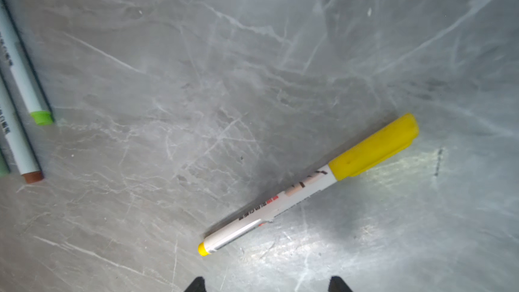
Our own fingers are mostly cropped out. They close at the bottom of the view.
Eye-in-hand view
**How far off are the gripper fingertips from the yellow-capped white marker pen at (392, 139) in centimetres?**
Roughly 8.9cm.

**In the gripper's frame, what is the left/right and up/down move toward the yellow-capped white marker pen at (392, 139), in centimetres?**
5.9cm right, then 5.8cm up.

